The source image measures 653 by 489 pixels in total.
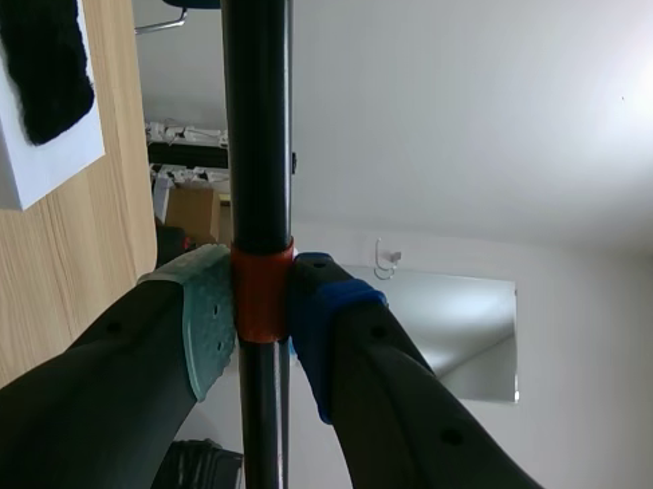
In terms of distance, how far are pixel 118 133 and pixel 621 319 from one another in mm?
2666

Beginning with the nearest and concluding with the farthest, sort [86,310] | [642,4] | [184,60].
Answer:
[86,310], [642,4], [184,60]

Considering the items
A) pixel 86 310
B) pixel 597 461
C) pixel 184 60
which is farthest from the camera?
pixel 597 461

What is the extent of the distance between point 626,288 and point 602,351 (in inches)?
14.00

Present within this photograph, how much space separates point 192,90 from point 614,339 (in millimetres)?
2244

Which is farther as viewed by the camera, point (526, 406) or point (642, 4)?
point (526, 406)

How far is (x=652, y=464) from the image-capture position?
235.6 centimetres

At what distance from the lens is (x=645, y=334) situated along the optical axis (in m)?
2.561

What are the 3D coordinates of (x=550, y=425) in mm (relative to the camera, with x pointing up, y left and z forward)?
(-845, -1044, 2443)

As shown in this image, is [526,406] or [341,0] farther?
[526,406]

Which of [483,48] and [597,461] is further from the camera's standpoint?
[597,461]

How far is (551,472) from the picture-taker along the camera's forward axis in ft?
7.779

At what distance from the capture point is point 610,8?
133.9cm

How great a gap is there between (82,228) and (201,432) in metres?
2.154

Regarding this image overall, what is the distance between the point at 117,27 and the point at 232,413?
2192 millimetres

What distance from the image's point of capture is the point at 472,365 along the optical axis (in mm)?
2593

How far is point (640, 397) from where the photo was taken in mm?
2461

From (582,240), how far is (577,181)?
24.15 inches

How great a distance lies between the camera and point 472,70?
1611 mm

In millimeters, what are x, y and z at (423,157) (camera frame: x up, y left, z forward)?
(343, -379, 2089)

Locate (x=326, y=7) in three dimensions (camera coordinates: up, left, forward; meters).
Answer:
(0.650, 0.001, 1.444)

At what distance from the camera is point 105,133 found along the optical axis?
556 mm

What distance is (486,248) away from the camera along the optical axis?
274.8 cm
